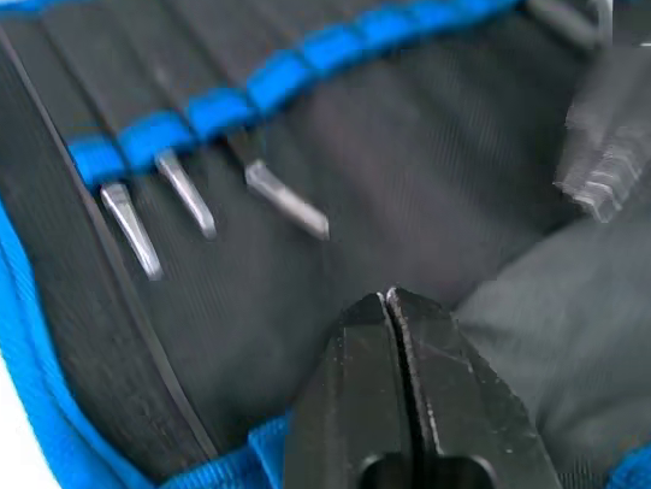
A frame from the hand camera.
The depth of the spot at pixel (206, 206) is 11.9 centimeters.
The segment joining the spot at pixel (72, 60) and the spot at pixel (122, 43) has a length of 1.5 centimeters.
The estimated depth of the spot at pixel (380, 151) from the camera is 12.6 centimeters.
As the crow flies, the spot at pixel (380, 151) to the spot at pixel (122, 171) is 6.6 centimeters.
